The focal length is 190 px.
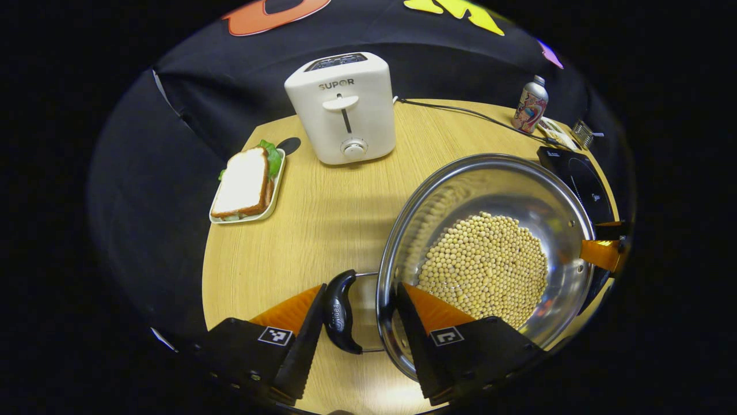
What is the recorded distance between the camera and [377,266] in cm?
18.1

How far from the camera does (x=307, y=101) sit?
149mm

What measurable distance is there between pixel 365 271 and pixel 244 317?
172 mm

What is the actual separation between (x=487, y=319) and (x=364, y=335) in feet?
0.42

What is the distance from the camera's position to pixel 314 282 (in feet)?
0.58

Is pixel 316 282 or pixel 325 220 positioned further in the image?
pixel 325 220

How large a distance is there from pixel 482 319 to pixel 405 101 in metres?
0.45

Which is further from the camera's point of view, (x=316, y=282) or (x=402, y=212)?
(x=316, y=282)

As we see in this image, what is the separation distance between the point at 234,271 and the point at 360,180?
225 mm

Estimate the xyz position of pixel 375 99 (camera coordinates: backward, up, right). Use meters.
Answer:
(-0.160, 0.133, 0.008)

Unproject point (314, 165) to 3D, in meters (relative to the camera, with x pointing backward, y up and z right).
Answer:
(-0.264, 0.078, -0.081)

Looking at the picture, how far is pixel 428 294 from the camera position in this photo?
4.54 inches

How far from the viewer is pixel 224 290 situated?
171mm

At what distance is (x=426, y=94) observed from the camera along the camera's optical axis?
1.304 ft

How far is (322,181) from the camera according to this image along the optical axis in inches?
9.68

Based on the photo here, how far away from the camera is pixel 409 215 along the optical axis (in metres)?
0.13

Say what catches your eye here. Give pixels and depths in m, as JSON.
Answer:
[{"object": "sandwich plate", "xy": [248, 184], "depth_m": 0.212}, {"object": "steel pot", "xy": [489, 253], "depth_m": 0.167}, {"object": "wooden table", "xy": [323, 213], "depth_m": 0.219}]

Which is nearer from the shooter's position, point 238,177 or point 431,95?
point 238,177
